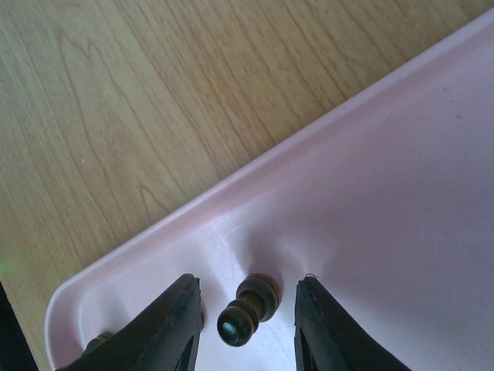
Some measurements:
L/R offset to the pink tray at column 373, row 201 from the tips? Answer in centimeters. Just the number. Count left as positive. -3.8
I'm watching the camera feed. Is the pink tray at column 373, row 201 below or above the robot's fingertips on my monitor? above
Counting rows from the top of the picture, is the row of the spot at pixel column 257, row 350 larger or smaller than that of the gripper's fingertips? larger
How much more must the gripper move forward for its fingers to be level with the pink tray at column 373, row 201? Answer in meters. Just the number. 0.012
